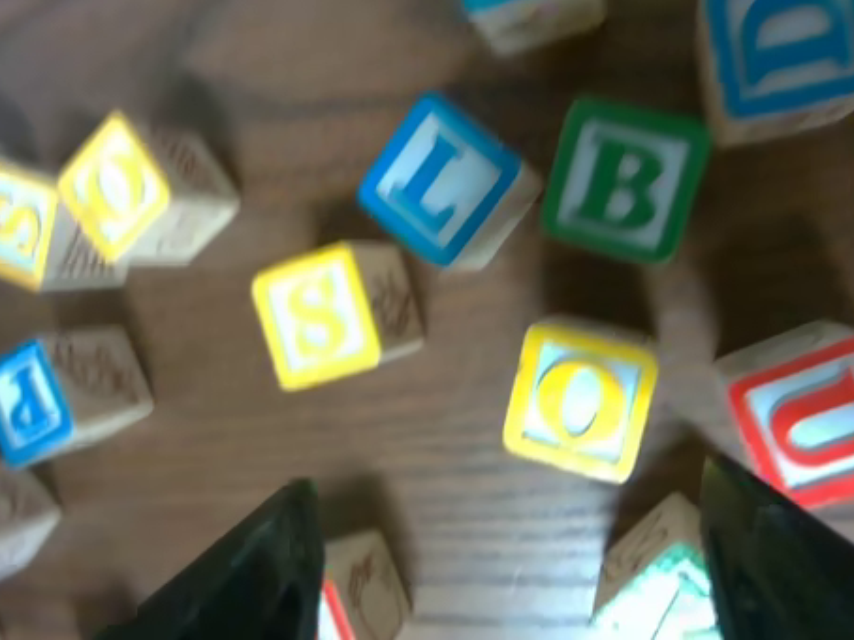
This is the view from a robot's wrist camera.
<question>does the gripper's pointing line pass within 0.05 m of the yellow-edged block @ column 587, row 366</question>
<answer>yes</answer>
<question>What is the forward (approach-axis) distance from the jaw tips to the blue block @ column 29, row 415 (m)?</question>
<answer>0.075</answer>
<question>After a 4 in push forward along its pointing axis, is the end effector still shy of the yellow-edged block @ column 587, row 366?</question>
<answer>no</answer>
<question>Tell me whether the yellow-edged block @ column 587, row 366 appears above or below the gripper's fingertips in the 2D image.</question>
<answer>above</answer>
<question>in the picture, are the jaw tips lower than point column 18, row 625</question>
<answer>no</answer>
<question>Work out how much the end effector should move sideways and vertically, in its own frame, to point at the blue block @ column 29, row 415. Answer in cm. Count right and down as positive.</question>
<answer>[-13.7, 3.4]</answer>
